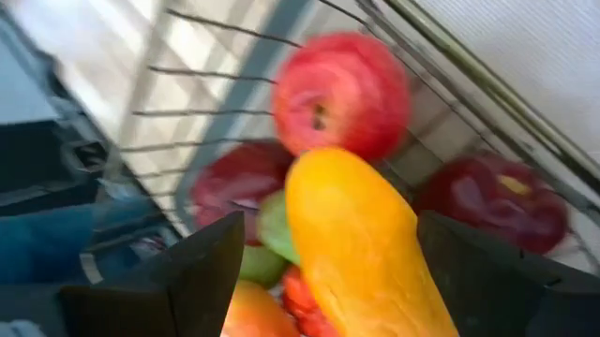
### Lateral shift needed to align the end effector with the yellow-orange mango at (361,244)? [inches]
right 0.5 inches

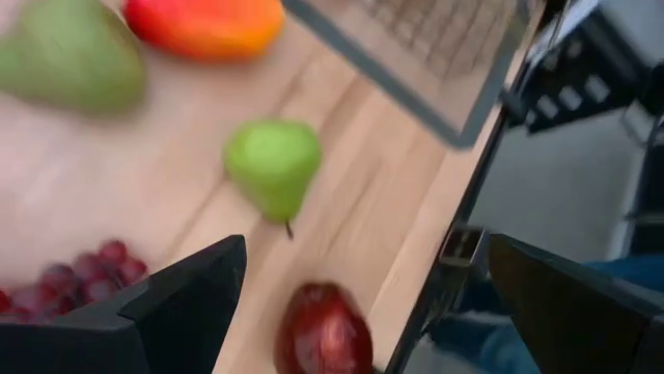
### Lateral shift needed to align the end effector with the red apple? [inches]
left 0.7 inches

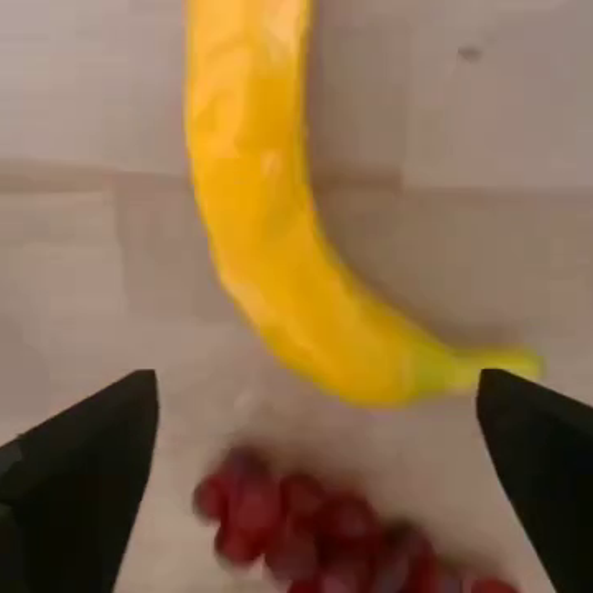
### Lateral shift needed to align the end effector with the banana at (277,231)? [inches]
left 0.3 inches

